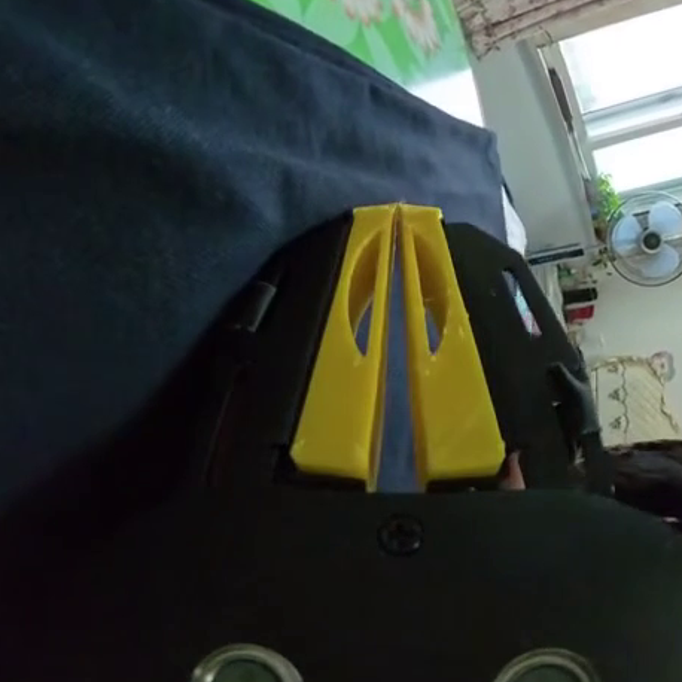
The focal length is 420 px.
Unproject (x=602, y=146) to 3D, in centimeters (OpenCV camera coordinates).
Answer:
(226.1, -154.3, 285.3)

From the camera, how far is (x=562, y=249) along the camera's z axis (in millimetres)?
3342

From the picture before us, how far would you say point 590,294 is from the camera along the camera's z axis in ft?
12.555

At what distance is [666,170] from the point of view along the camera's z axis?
9.620ft

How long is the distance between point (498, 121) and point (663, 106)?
5.590 feet

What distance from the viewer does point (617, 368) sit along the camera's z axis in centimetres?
335.3

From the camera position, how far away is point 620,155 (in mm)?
2922

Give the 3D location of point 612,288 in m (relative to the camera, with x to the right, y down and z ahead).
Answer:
(2.775, -0.393, 3.727)

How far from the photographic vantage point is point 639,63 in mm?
2174

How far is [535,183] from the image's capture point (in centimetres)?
284.8

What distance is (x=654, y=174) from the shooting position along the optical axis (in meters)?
3.004

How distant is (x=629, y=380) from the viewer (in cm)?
323.2

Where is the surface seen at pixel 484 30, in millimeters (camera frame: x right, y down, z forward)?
(812, -1709, 1805)
